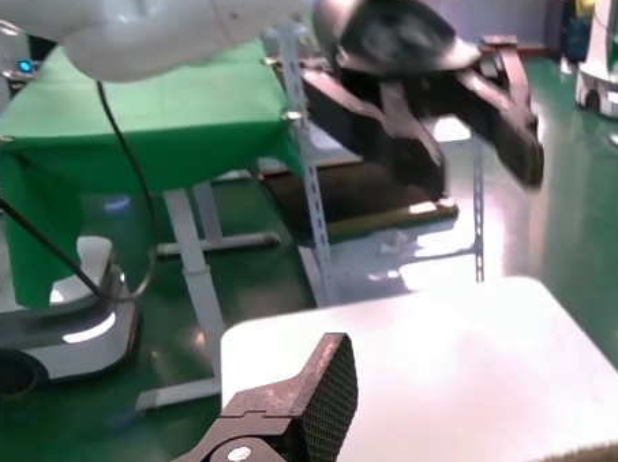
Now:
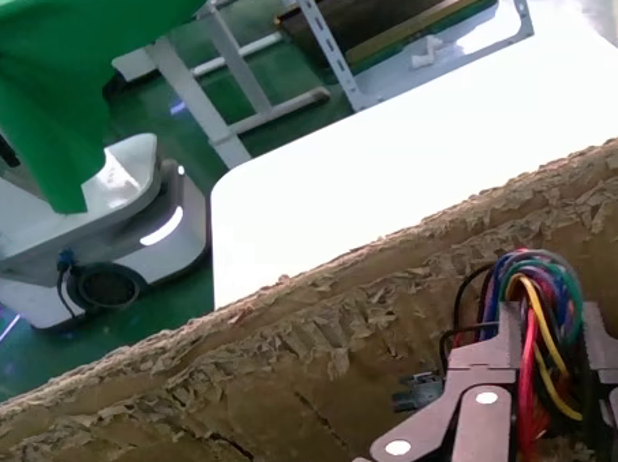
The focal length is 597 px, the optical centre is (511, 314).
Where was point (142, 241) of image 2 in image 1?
[65, 338]
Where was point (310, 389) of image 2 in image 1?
out of view
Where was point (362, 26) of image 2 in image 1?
[339, 205]
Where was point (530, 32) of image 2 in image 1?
[479, 250]
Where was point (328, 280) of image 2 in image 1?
out of view
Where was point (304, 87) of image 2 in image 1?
[257, 227]
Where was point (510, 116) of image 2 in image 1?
[480, 339]
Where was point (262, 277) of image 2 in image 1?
hidden
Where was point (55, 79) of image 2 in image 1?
[71, 193]
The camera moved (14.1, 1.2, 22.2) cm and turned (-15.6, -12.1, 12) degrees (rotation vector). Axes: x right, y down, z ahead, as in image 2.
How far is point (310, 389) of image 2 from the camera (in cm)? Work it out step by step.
In image 1: out of view, so can't triangulate
Depth by eye ≈ 22.3 cm
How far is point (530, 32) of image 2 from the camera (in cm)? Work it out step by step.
In image 1: (479, 250)
Lens distortion: small
Without the rotation = (479, 250) rotated by (15.6, 12.1, -12) degrees = (576, 71)
Disparity in x = 576 - 530 = 46 px
Pixels from centre = 576 - 511 = 65 px
Depth = (focal length * move right - pixels from centre * move ahead) / disparity = (597 * 14.1 - 65 * 22.2) / 46 = (8417.7 - 1443) / 46 = 6974.7 / 46 = 151.6 cm
